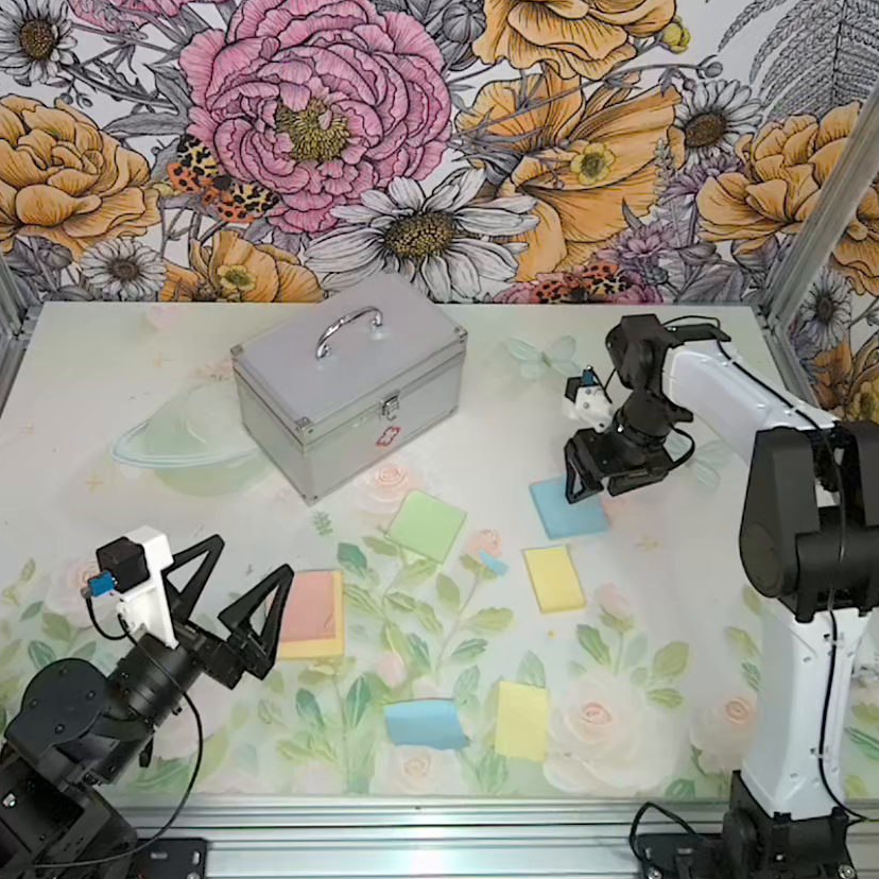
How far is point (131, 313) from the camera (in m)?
1.256
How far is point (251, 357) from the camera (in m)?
0.974
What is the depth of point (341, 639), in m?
0.902
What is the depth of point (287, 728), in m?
0.847
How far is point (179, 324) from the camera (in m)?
1.237
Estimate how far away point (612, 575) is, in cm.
96.0
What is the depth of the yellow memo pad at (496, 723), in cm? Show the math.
Opposite edges: (495, 763), (496, 683)
Physical size ≈ 8.0 cm
Size in pixels = √((496 − 495)² + (763 − 683)²) = 80 px
Focal length ≈ 810 px
Distance = focal length × physical size / size in pixels = 810 × 8.0 / 80 = 81.0 cm
